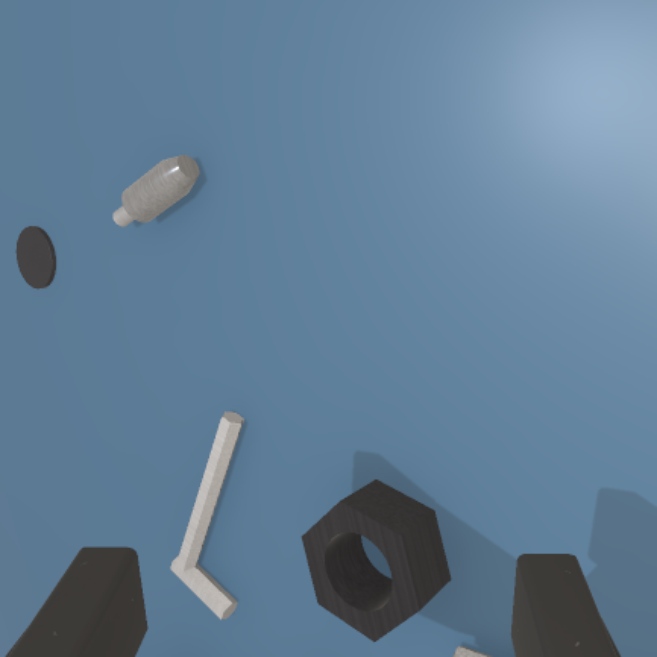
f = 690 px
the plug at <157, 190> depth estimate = 8.0 inches.
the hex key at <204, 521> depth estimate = 8.8 inches.
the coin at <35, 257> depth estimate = 10.4 inches.
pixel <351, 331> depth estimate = 7.2 inches.
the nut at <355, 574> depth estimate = 7.3 inches.
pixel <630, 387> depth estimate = 5.6 inches.
